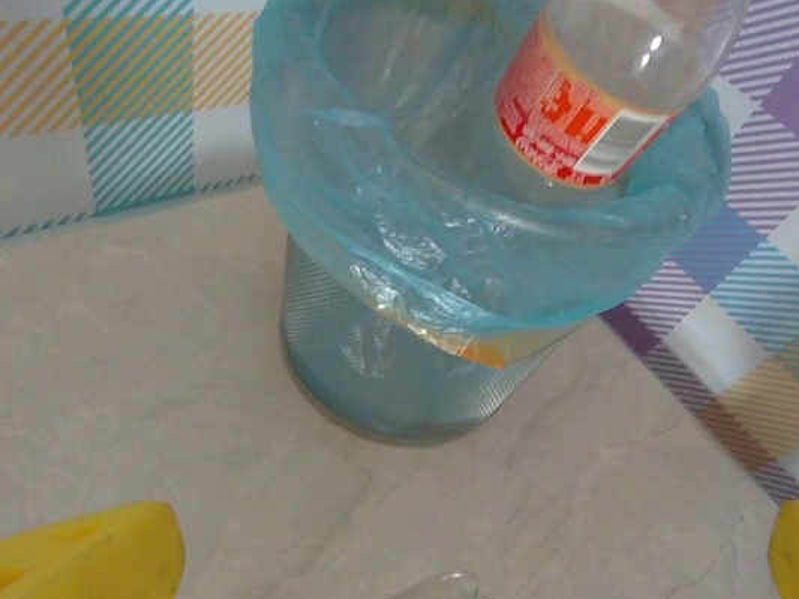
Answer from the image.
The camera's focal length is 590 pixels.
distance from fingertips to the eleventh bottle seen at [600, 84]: 150mm
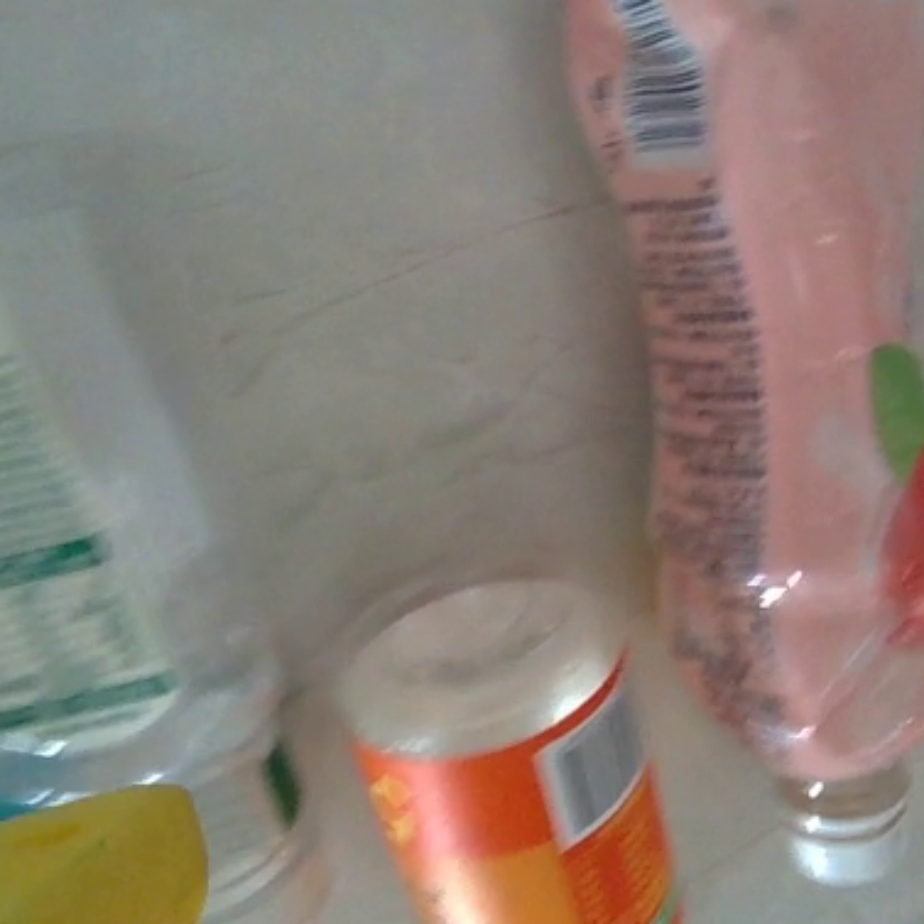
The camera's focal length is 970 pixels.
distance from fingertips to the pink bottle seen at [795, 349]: 96mm
